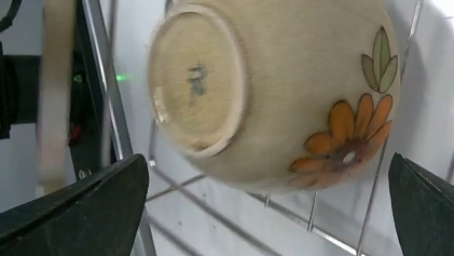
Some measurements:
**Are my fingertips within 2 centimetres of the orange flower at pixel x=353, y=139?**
No

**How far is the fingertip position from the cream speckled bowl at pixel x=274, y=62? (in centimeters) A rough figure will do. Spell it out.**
Four centimetres

